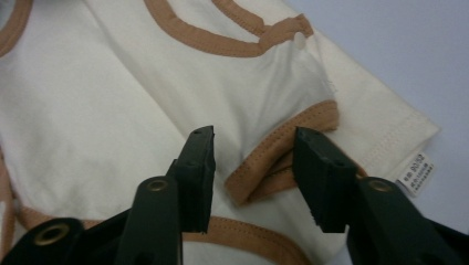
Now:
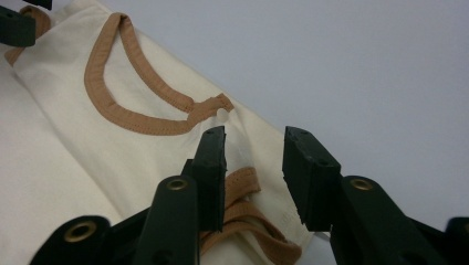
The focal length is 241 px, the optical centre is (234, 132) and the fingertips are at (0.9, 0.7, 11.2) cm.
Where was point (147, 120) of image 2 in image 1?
[213, 39]
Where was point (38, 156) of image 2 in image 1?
[94, 67]
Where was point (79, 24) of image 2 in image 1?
out of view
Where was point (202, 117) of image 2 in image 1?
[279, 39]
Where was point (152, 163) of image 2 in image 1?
[219, 87]
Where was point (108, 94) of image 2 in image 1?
[168, 6]
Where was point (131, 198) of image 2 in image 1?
[199, 122]
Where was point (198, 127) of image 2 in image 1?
[273, 50]
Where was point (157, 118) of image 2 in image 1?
[224, 37]
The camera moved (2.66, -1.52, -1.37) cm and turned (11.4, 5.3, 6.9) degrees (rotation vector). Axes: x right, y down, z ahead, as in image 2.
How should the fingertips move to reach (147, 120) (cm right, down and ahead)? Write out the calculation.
Same point in image 1: (213, 39)
Lens distortion: small
Without the rotation = (213, 39) rotated by (-11.4, -5.3, -6.9) degrees = (184, 94)
Shift in x = 184 - 147 = 37 px
Pixels from centre = 184 - 234 = -50 px
Depth = (focal length × move right - pixels from centre × move ahead) / shift = (241 × 2.66 - (-50) × (-1.37)) / 37 = (641.06 - 68.5) / 37 = 572.56 / 37 = 15.5 cm
Right of the camera = (x - centre x) × depth / focal length = (147 - 234) × 15.5 / 241 = -5.6 cm
Down from the camera = (y - centre y) × depth / focal length = (120 - 132) × 15.5 / 241 = -0.8 cm
From the fingertips = (right, down, depth) - fingertips = (-5.6, -0.8, 15.5) - (0.9, 0.7, 11.2) = (-6.5, -1.5, 4.3) cm
If I closed now, would that point be between the fingertips? no
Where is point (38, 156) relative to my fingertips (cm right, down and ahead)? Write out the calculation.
Same point in image 1: (94, 67)
Lens distortion: small
Without the rotation = (94, 67) rotated by (-11.4, -5.3, -6.9) degrees = (63, 133)
Shift in x = 63 - 38 = 25 px
Pixels from centre = 63 - 234 = -171 px
Depth = (focal length × move right - pixels from centre × move ahead) / shift = (241 × 2.66 - (-171) × (-1.37)) / 25 = (641.06 - 234.27) / 25 = 406.79 / 25 = 16.3 cm
Right of the camera ≈ -13.4 cm
Down from the camera ≈ 1.7 cm
From the fingertips = (right, down, depth) - fingertips = (-13.4, 1.7, 16.3) - (0.9, 0.7, 11.2) = (-14.3, 1.0, 5.1) cm
If I closed now, would that point be between the fingertips? no
